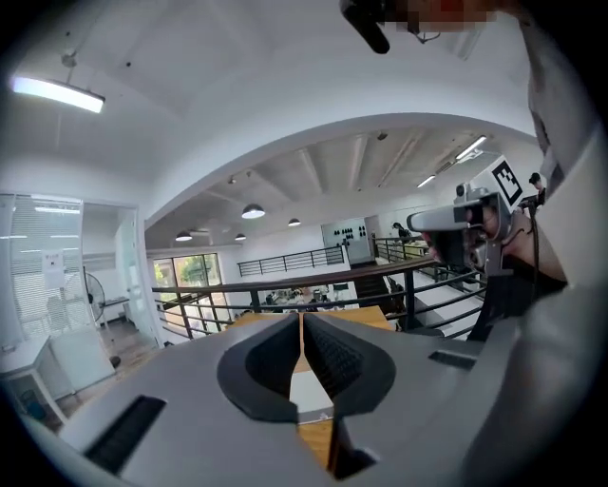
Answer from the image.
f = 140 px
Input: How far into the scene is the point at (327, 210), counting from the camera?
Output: 683.3 cm
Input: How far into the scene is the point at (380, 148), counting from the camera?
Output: 345.4 cm
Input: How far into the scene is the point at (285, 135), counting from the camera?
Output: 101.7 cm
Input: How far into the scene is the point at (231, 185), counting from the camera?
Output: 398.9 cm
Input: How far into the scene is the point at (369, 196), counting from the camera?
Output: 651.8 cm
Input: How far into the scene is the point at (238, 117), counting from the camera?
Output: 117.9 cm
